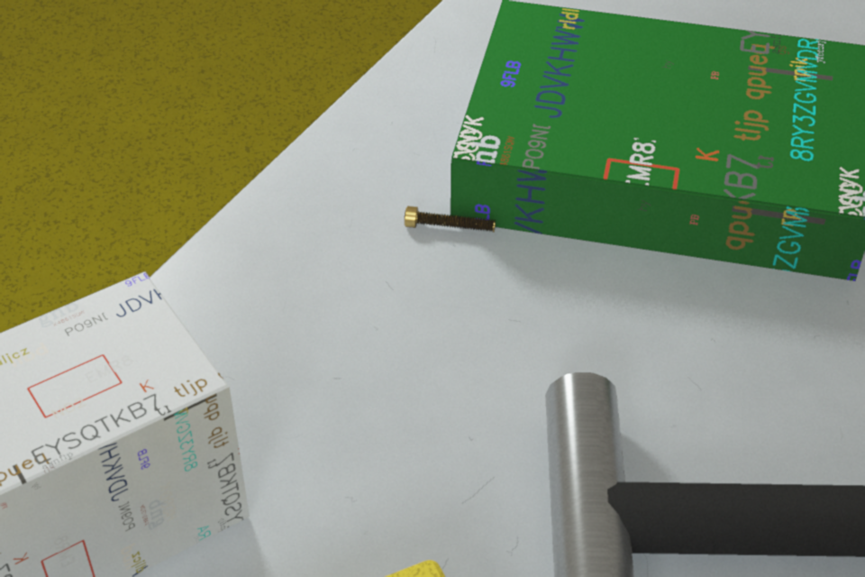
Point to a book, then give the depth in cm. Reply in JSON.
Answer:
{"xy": [668, 139], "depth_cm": 60.6}

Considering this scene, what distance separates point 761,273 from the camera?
600 mm

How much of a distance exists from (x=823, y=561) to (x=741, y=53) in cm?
25.0

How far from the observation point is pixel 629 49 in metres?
0.651

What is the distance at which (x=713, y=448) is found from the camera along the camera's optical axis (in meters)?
0.535

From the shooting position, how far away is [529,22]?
2.182 ft

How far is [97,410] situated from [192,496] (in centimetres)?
5.2

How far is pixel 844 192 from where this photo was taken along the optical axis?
58.3 cm

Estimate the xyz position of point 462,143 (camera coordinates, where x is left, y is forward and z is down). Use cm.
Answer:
(-1.3, 60.4, -6.1)

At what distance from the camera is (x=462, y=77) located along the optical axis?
2.276ft

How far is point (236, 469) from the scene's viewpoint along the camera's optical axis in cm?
49.1

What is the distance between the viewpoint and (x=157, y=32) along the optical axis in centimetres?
212.4

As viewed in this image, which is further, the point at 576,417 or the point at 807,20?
the point at 807,20

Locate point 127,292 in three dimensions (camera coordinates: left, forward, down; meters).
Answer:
(0.105, 0.490, 0.001)

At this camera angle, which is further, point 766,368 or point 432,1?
point 432,1

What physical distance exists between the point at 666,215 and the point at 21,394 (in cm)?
27.4

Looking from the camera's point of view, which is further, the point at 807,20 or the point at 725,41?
the point at 807,20

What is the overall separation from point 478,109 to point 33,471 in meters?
0.268
